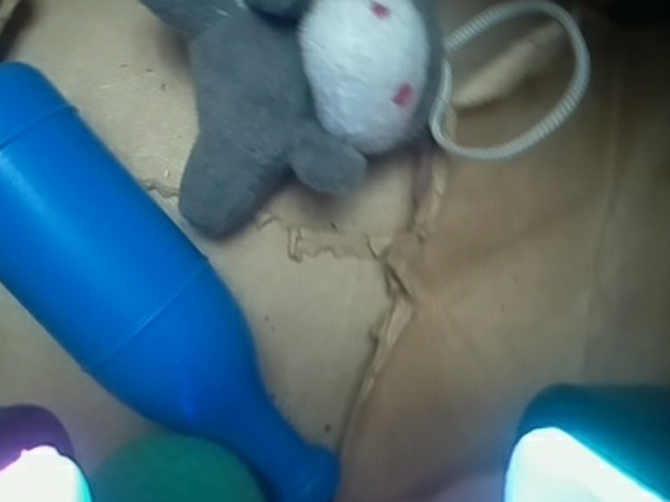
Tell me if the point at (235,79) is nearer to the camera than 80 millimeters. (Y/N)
N
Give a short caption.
Toys on worn, torn cardboard
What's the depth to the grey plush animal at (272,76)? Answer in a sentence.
Along the camera's viewing axis, the grey plush animal at (272,76) is 120 millimeters out.
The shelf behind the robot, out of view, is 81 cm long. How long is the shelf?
The shelf is 81 cm long.
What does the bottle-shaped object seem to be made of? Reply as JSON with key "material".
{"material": "plastic"}
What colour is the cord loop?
White or pale grey
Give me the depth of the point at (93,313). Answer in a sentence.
The camera's distance to the point at (93,313) comes out to 104 millimeters.
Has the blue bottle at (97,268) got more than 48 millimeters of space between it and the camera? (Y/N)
Y
